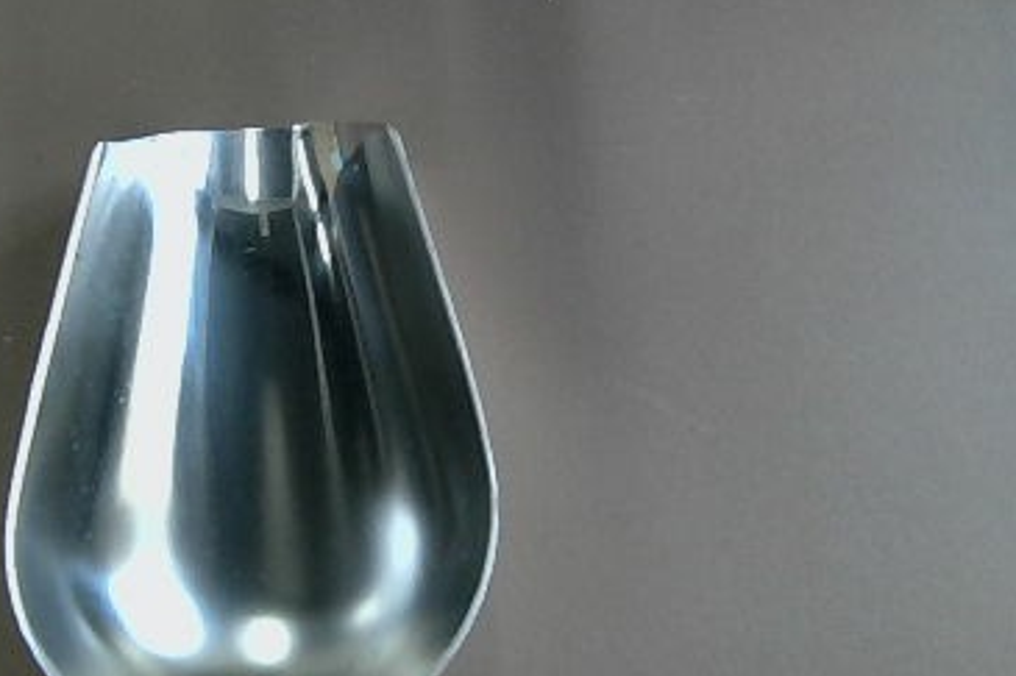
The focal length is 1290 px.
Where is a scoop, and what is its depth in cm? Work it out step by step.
Pixel: (251, 502)
Edges: (9, 567), (488, 567)
Size in the image = 488 - 9 = 479 px
True size ≈ 9.3 cm
Distance from the camera = focal length * true size / size in the image = 1290 * 9.3 / 479 = 25.0 cm
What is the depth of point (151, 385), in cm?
27.5
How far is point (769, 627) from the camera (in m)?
0.28
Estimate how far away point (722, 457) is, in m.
0.29
